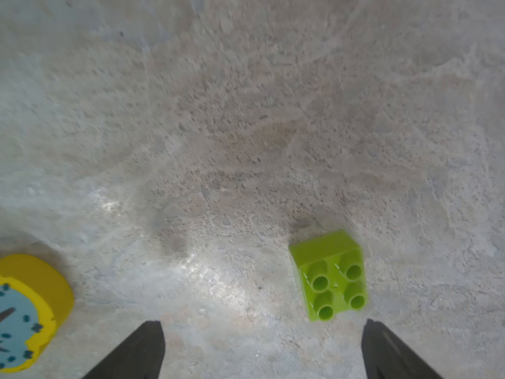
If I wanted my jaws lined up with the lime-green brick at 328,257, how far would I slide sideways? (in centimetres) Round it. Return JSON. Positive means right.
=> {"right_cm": 3}
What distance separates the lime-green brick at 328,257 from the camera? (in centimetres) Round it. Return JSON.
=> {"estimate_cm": 11}
